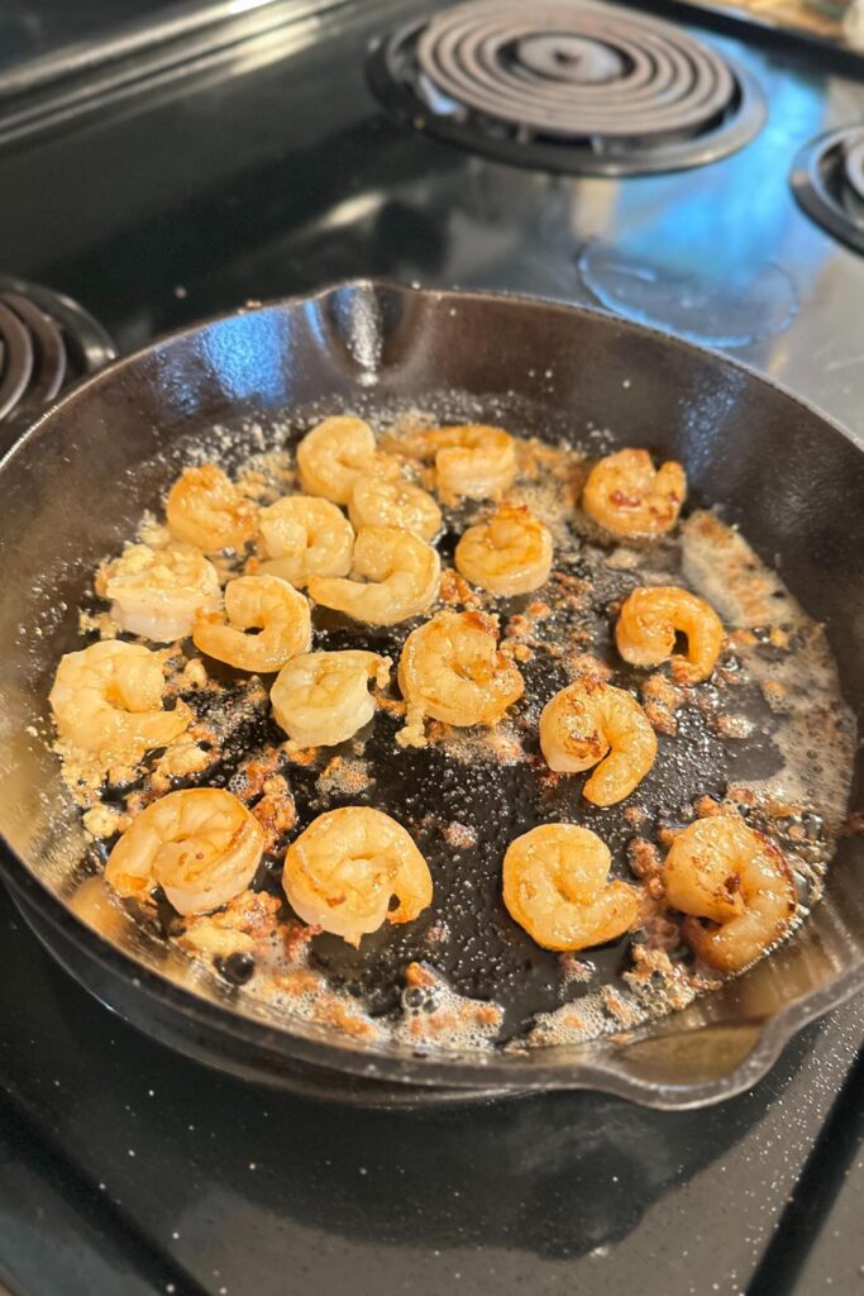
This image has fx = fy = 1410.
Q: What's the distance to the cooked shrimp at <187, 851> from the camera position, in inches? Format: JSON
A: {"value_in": 16.1}
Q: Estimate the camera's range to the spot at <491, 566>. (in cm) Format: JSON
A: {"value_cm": 51.1}
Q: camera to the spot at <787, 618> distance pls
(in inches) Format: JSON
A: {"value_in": 20.3}
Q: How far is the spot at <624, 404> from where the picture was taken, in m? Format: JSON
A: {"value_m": 0.559}
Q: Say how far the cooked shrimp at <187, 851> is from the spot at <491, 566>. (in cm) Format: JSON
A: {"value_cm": 16.3}
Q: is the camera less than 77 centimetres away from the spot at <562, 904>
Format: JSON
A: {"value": true}
